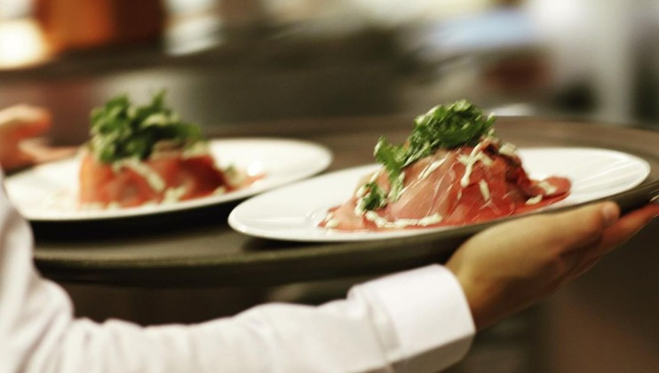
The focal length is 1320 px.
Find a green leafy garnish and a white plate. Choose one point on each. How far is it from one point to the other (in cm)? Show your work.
Green leafy garnish: at (430, 140), depth ~ 83.1 cm
White plate: at (339, 186), depth ~ 90.4 cm
Difference in the image plane ~ 6.3 cm
Depth difference = 90.4 - 83.1 = 7.3 cm
Straight-line distance = sqrt(difference in the image plane**2 + depth difference**2) = sqrt(6.3**2 + 7.3**2) = 9.6 cm
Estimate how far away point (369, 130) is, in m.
1.123
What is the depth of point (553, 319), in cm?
89.0
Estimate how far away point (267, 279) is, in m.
0.741
